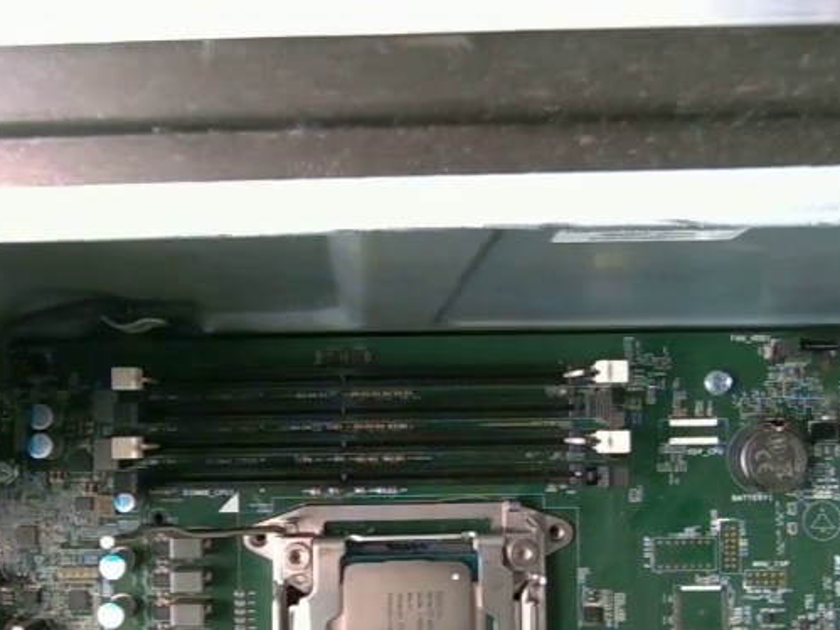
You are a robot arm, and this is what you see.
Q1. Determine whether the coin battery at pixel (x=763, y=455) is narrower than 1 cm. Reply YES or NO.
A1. NO

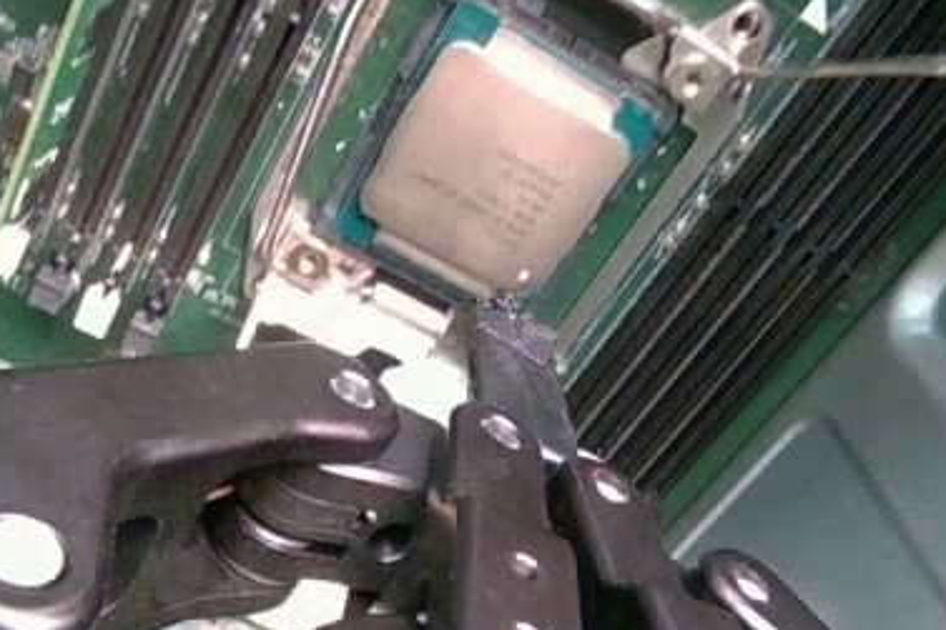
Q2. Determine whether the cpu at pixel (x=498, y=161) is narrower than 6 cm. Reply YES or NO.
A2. YES

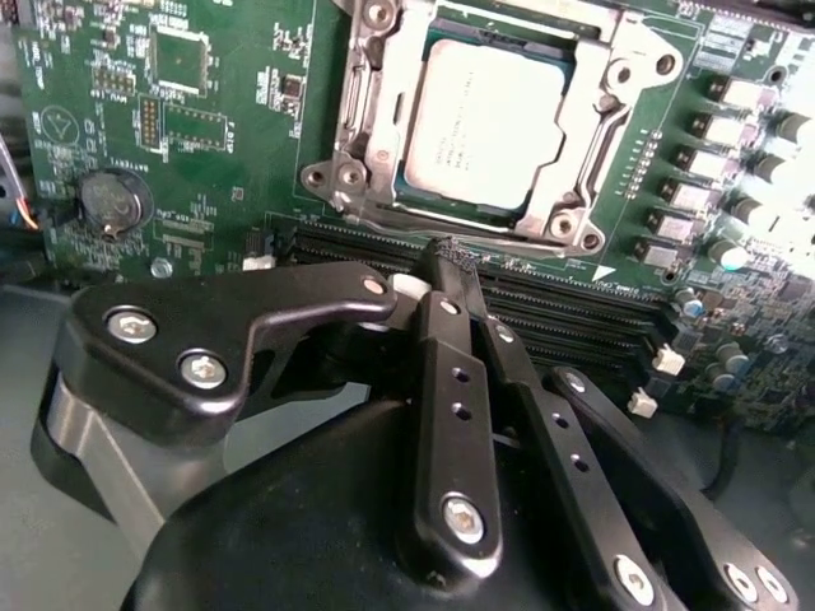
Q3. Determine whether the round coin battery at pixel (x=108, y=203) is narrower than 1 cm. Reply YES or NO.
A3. NO

